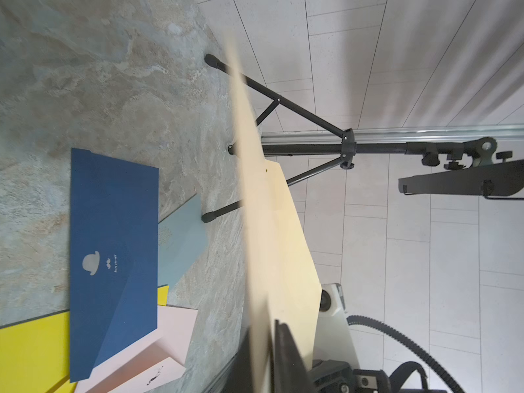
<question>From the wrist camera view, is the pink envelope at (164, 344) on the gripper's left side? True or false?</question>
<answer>True</answer>
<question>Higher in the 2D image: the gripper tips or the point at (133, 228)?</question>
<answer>The point at (133, 228)</answer>
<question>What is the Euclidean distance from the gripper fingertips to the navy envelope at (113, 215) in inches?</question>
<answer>Roughly 9.9 inches</answer>
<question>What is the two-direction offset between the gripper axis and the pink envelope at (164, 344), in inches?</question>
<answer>Left 6.8 inches, then down 10.4 inches</answer>
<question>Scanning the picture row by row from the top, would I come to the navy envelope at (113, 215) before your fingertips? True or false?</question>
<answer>True</answer>
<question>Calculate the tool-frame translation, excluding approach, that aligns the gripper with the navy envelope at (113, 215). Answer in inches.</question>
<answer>Left 7.3 inches, then down 1.5 inches</answer>
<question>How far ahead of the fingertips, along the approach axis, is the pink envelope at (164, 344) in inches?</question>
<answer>Roughly 6.4 inches</answer>
